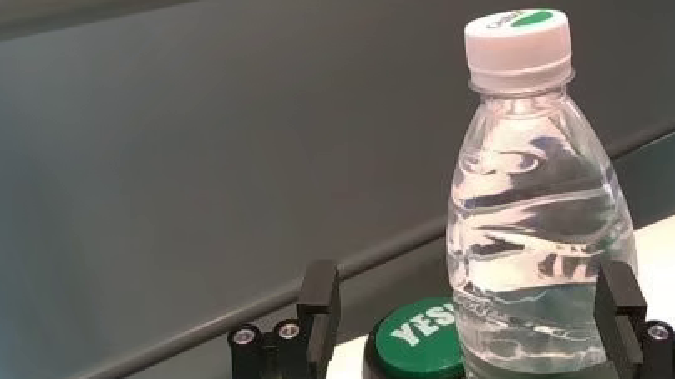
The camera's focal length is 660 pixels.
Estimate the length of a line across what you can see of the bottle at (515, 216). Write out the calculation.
Actual size ≈ 5.7 cm
Opposite edges: (446, 216), (630, 216)
Size in pixels = 630 - 446 = 184 px
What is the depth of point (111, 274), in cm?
79.3
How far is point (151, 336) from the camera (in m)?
0.83
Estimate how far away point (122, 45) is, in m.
0.74
